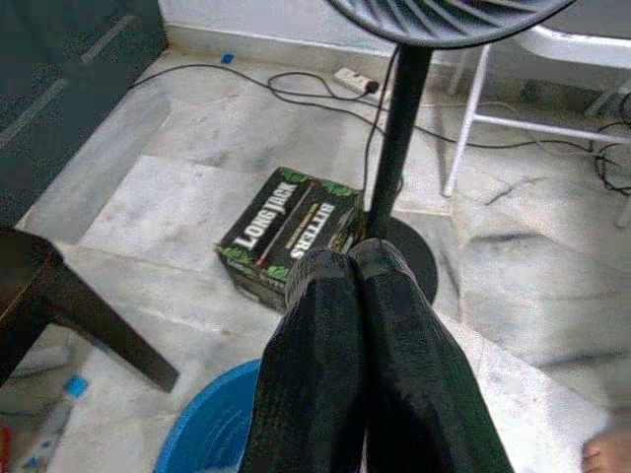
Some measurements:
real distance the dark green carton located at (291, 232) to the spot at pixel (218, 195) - 30.0 centimetres
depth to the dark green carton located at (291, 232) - 69.5 centimetres
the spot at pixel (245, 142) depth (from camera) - 101.1 centimetres
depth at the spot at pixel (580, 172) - 96.0 centimetres
